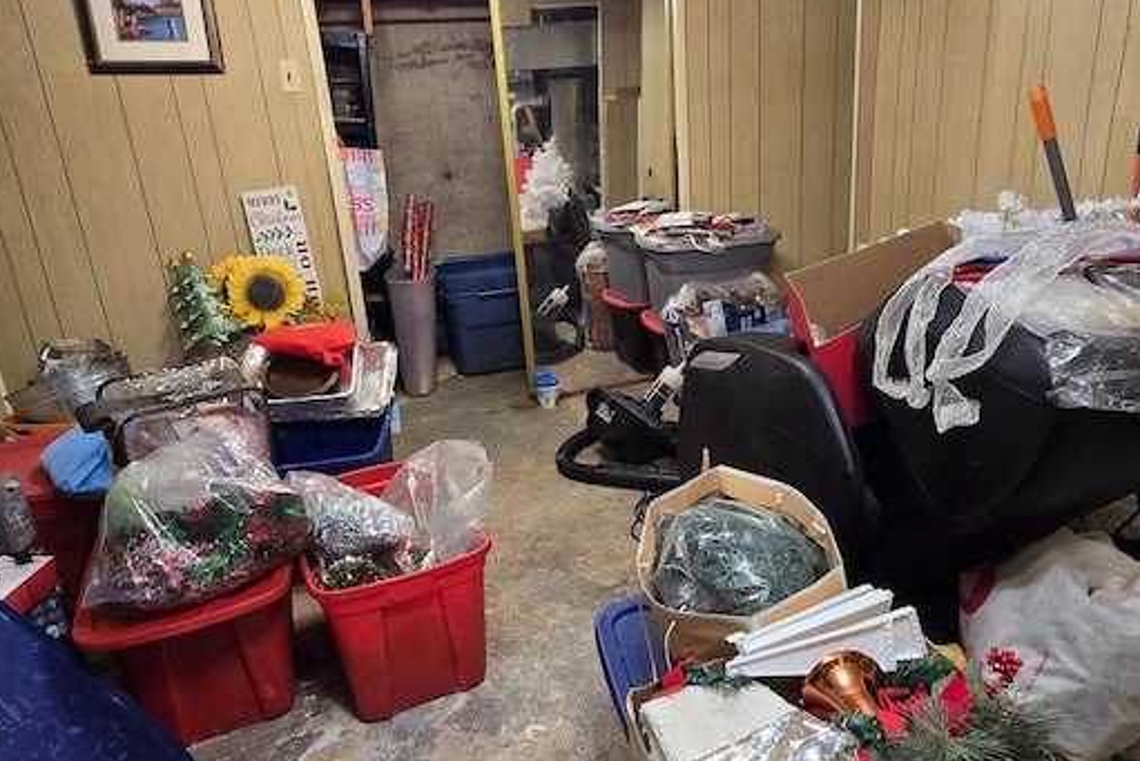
Report the point-to-point distance between the plastic wrapped bundle located at x=192, y=525 and the artificial flower arrangement located at x=900, y=746. 1.22 m
What depth would a depth sensor at the camera report for the red plastic storage bin located at x=407, y=625? 1.70 m
Tell me the width of the plastic wrapped bundle located at x=192, y=525 in the real world. 0.39 m
